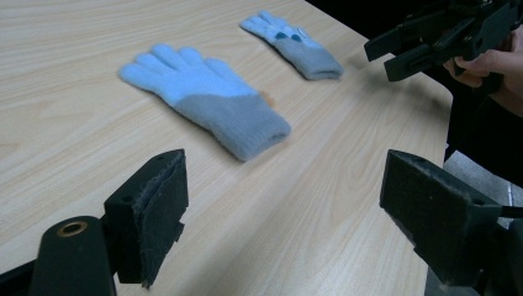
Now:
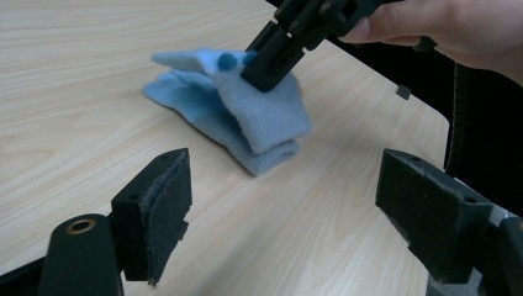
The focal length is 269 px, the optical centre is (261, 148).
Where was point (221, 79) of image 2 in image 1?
moved
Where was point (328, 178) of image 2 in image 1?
[323, 159]
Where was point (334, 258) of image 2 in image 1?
[329, 245]
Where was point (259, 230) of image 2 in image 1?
[248, 219]
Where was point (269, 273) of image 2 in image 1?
[258, 265]
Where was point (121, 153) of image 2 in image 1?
[95, 143]
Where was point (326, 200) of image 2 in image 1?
[320, 183]
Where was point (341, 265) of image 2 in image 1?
[336, 253]
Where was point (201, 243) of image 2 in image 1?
[184, 237]
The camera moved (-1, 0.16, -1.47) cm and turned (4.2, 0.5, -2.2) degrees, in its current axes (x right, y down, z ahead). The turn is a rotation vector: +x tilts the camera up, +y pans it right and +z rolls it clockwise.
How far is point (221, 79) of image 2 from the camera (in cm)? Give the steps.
In image 1: it moved, so can't triangulate
Depth: about 17.6 cm
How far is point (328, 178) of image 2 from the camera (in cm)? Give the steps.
In image 1: (323, 159)
Lens distortion: small
With the camera's turn undone = (323, 159) rotated by (-4.2, -0.5, 2.2) degrees = (320, 181)
Disparity in x = 320 - 328 = -8 px, too small to triangulate
Depth: about 22.9 cm
